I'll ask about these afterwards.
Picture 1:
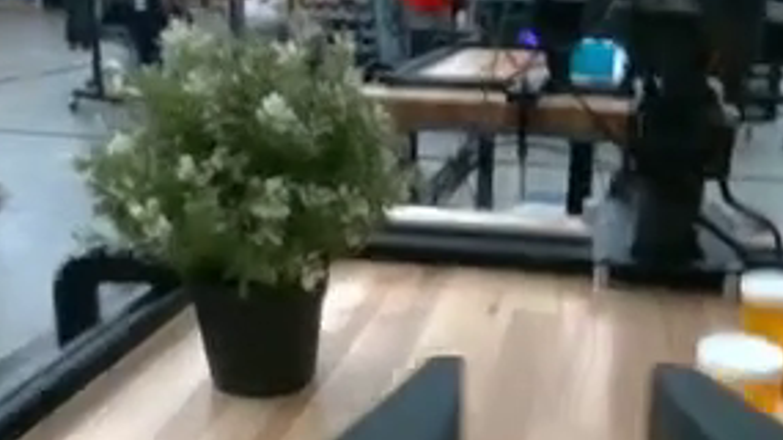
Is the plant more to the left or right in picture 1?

Left

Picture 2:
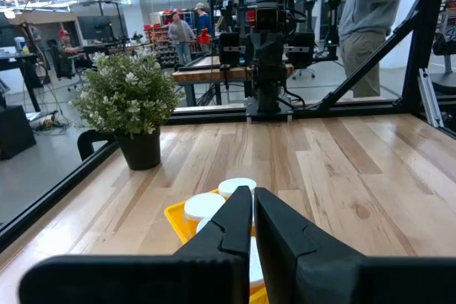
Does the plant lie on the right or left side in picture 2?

Left

